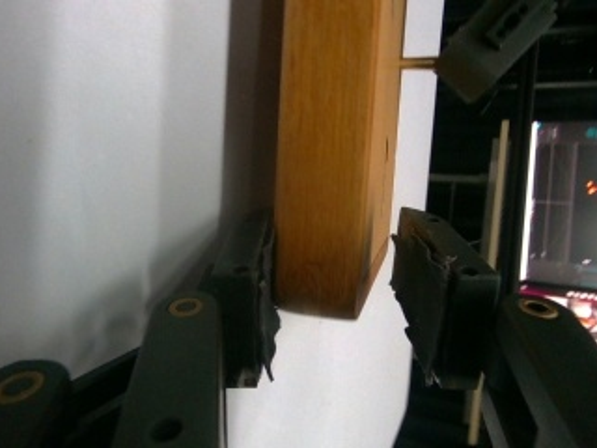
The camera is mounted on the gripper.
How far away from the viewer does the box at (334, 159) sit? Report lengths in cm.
8.4 cm
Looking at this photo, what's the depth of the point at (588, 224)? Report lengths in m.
1.599 m
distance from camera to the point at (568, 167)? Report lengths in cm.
162.7 cm
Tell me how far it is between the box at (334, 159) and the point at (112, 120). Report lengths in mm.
43 mm
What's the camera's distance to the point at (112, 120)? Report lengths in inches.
2.8 in
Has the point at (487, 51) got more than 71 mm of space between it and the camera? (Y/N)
Y
